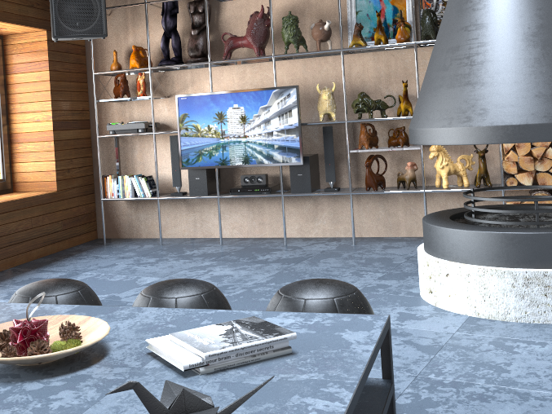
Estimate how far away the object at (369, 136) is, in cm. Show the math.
Edges: (368, 122), (368, 149)
Real size ≈ 21.3 cm
Size in the image = 149 - 122 = 27 px
Focal length ≈ 720 px
Depth = focal length · real size / size in the image = 720 · 21.3 / 27 = 568.0 cm
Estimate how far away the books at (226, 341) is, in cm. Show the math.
Edges: (171, 333), (296, 336)
Real size ≈ 32.4 cm
Size in the image = √((296 - 171)² + (336 - 333)²) = 125 px
Depth = focal length · real size / size in the image = 720 · 32.4 / 125 = 186.6 cm
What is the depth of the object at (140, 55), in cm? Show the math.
Edges: (134, 45), (134, 69)
Real size ≈ 21.8 cm
Size in the image = 69 - 45 = 24 px
Depth = focal length · real size / size in the image = 720 · 21.8 / 24 = 654.0 cm
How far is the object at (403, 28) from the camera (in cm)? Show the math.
Edges: (401, 10), (404, 42)
Real size ≈ 25.2 cm
Size in the image = √((404 - 401)² + (42 - 10)²) = 32 px
Depth = focal length · real size / size in the image = 720 · 25.2 / 32 = 567.0 cm
